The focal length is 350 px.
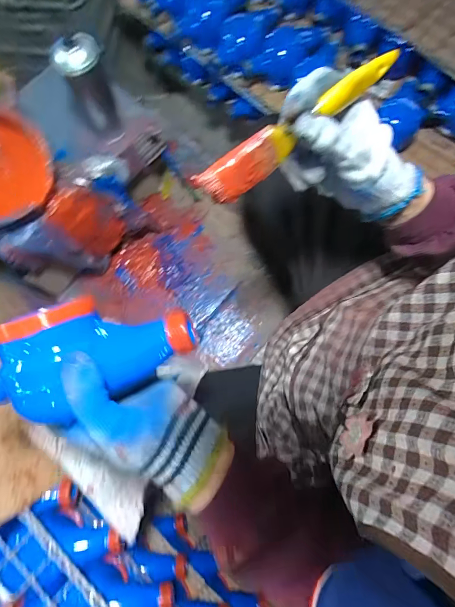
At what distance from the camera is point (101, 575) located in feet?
1.41

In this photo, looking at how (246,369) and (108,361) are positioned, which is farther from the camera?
(246,369)

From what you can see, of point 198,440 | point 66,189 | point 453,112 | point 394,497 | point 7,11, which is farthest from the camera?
point 7,11

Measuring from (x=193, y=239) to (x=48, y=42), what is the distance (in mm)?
602

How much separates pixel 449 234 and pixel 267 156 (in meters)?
0.21

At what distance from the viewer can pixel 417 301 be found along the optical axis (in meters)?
0.31

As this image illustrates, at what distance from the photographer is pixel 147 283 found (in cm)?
84.7

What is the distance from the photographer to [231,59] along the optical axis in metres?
0.70

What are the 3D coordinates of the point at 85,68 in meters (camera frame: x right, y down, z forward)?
(-0.210, -0.346, 0.509)

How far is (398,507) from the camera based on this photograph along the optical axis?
19.3cm

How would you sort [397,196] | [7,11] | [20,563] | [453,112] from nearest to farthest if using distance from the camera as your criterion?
[397,196]
[20,563]
[453,112]
[7,11]

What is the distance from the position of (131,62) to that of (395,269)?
101.4cm

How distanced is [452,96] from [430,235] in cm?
49.4

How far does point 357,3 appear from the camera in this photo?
72.4 centimetres

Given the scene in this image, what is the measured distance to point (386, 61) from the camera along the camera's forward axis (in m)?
0.26

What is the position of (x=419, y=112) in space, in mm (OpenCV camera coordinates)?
(357, -355, 643)

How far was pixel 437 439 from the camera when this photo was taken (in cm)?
19.8

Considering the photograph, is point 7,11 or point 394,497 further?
point 7,11

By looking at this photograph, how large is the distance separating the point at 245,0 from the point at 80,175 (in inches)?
22.45

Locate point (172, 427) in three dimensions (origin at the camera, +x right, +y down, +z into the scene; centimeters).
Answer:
(-4.0, 9.0, 25.2)

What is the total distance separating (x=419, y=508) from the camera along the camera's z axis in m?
0.18

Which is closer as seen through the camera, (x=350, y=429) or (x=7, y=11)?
(x=350, y=429)

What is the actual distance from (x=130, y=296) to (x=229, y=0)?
69.5 centimetres
